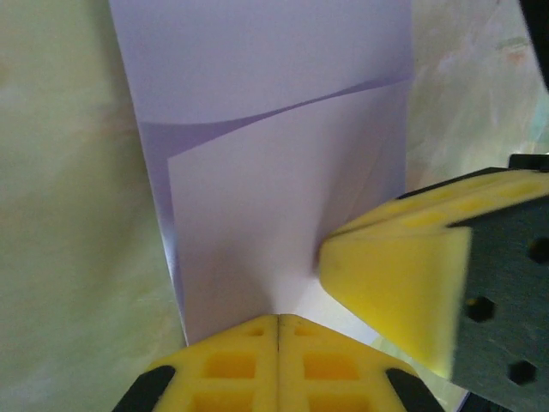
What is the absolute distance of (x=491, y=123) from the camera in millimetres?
186

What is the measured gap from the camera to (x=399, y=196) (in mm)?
119

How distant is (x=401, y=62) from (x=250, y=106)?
6.7cm

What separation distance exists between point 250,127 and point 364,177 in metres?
0.050

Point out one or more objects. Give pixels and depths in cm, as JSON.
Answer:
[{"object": "sheet", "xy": [257, 128], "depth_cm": 7.7}]

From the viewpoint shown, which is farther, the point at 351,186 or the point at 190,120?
the point at 351,186

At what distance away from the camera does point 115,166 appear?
2.31 inches

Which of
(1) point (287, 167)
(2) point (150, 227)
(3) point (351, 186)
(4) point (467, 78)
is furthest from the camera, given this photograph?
(4) point (467, 78)

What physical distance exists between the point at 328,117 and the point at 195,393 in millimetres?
73

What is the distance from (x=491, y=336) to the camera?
0.238 ft

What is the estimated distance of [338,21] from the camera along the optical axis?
0.088 metres

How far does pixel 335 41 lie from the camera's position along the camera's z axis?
0.292 ft

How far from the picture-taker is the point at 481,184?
10.1 cm

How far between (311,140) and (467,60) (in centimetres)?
10.8

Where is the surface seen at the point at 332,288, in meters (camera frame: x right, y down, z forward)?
(0.016, 0.024, 0.096)

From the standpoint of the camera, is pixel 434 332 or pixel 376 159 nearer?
pixel 434 332

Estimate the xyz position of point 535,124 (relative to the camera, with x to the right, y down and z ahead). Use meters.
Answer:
(0.199, -0.062, 0.254)

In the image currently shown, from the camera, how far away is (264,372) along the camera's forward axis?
0.063 meters
